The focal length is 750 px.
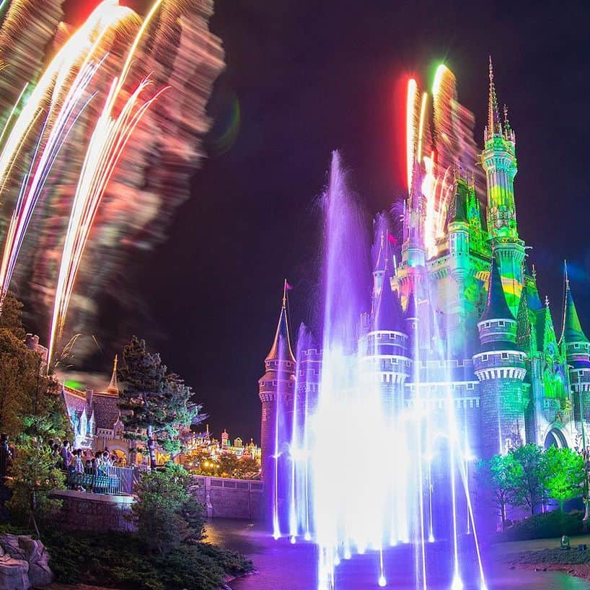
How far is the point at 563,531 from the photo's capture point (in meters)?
40.3

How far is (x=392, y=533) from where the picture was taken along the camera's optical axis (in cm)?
5574

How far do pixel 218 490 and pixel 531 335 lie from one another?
30.9 metres

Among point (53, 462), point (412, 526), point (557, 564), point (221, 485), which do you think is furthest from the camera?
point (221, 485)

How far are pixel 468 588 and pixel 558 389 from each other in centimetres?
4249

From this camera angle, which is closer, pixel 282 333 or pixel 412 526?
pixel 412 526

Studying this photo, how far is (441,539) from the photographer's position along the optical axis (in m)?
52.5

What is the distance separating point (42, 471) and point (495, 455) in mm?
42189

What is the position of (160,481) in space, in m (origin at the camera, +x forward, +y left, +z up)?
(26.77, 4.76, -6.61)

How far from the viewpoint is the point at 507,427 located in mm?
60183

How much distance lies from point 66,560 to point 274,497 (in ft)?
156

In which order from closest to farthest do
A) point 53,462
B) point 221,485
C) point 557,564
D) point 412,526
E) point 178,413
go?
point 53,462, point 557,564, point 178,413, point 412,526, point 221,485

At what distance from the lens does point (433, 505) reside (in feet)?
194

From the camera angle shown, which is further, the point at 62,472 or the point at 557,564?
the point at 557,564

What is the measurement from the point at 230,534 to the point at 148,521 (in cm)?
2673

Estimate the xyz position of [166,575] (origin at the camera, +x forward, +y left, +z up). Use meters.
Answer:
(23.43, 3.97, -8.72)

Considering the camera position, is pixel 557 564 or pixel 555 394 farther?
pixel 555 394

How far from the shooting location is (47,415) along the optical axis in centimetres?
3080

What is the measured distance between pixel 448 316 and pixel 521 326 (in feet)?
22.9

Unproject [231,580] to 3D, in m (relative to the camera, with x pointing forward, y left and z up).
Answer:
(27.63, 2.31, -10.50)

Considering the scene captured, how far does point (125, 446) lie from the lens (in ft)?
232

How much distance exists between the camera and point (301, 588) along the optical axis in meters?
27.7

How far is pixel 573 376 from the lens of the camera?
68.7 meters
